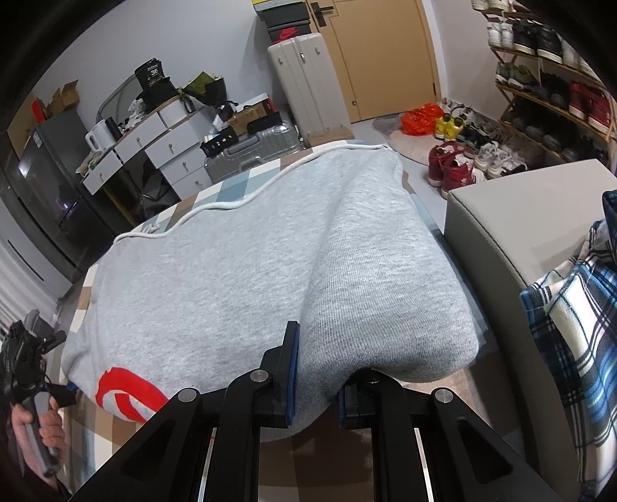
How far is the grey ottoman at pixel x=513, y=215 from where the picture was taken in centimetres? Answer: approximately 12.9 cm
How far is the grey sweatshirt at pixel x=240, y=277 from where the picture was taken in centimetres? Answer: approximately 20.4 cm
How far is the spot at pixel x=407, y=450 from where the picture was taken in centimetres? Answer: approximately 4.3 cm
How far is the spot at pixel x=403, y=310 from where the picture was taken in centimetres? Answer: approximately 8.6 cm
